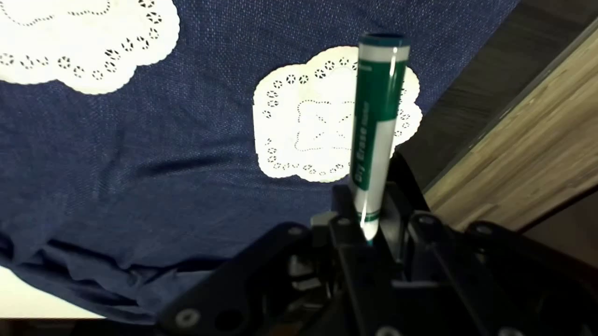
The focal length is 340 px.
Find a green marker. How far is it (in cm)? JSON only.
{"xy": [379, 107], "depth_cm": 13.5}
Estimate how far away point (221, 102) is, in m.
0.435
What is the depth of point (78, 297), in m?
0.851
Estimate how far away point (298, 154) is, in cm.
52.6
